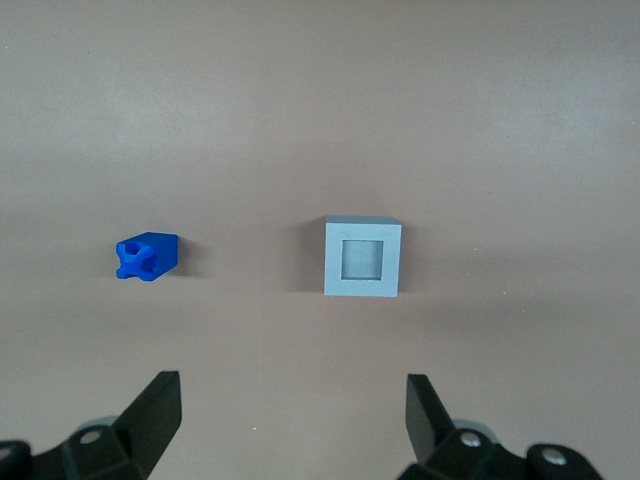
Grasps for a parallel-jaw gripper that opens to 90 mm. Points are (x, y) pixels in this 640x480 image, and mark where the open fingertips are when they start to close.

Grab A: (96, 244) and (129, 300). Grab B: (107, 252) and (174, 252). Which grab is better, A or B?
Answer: B

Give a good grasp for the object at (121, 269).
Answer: [[131, 228], [143, 287]]

